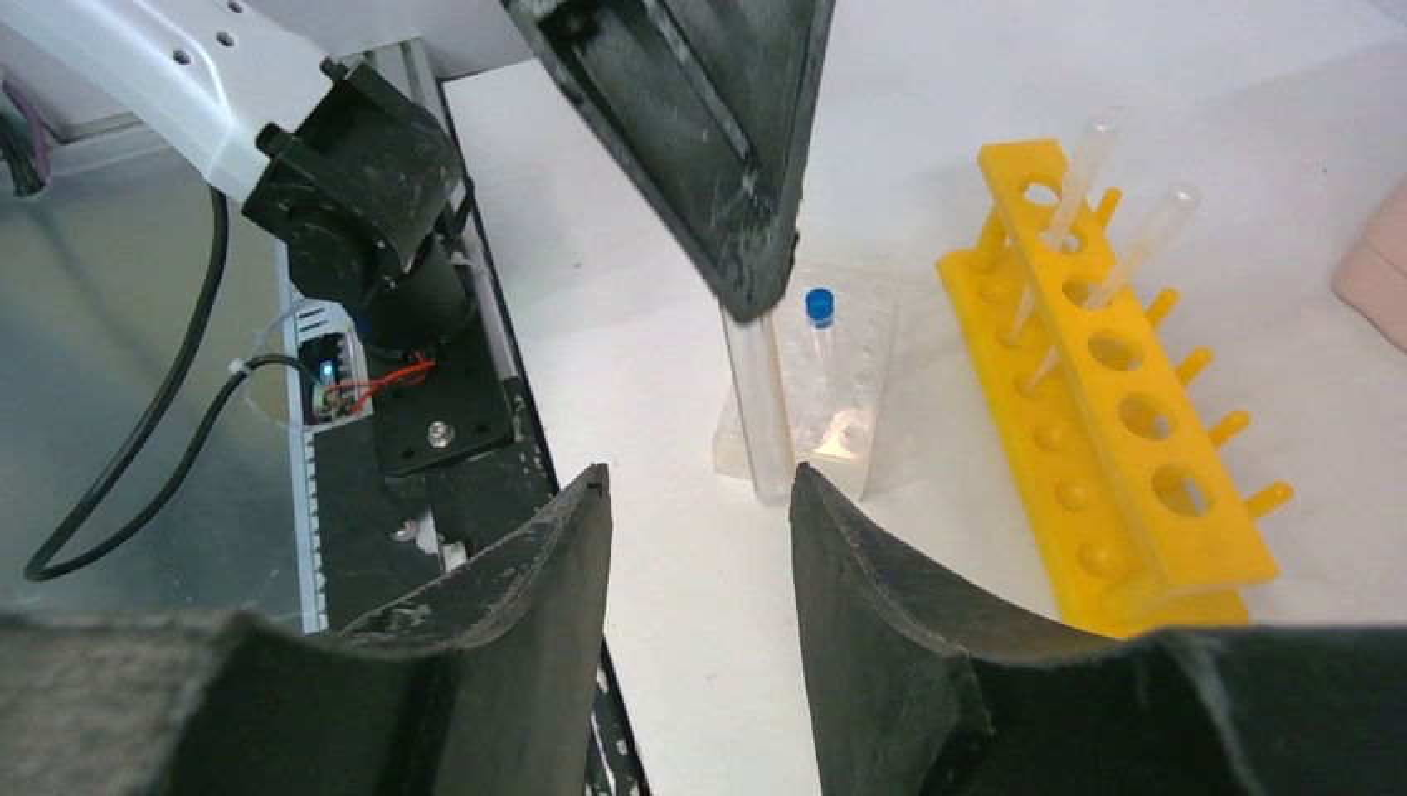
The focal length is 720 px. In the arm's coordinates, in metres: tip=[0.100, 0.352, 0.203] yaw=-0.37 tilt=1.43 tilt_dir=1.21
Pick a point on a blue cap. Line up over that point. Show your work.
Blue cap: pixel (818, 297)
Going straight down, the gripper lands at: (734, 666)
Error right in the picture ≈ 0.044 m
Error up in the picture ≈ 0.140 m
Picture right, in the arm's axes = (cos(yaw), sin(yaw)) = (cos(-0.37), sin(-0.37)) = (0.932, -0.362)
Picture up, in the arm's axes = (-sin(yaw), cos(yaw)) = (0.362, 0.932)
Move = error right × picture right + error up × picture up = 0.044 × (0.932, -0.362) + 0.140 × (0.362, 0.932) = (0.092, 0.115) m
Goal = tip + move = (0.100, 0.352) + (0.092, 0.115) = (0.192, 0.467) m
Distance to move = √(0.092² + 0.115²) = 0.147 m
Lined up before moving (within 0.02 m)? 0.147 ≥ 0.02, so no
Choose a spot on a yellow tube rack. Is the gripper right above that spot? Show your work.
Yellow tube rack: pixel (1140, 514)
Going straight down, the gripper lands at: (734, 666)
Error right in the picture ≈ 0.150 m
Error up in the picture ≈ 0.033 m
Picture right, in the arm's axes = (cos(yaw), sin(yaw)) = (cos(-0.37), sin(-0.37)) = (0.932, -0.362)
Picture up, in the arm's axes = (-sin(yaw), cos(yaw)) = (0.362, 0.932)
Move = error right × picture right + error up × picture up = 0.150 × (0.932, -0.362) + 0.033 × (0.362, 0.932) = (0.152, -0.024) m
Goal = tip + move = (0.100, 0.352) + (0.152, -0.024) = (0.252, 0.328) m
Distance to move = √(0.152² + (-0.024)²) = 0.154 m
Lined up (within 0.02 m)? 0.154 ≥ 0.02, so no
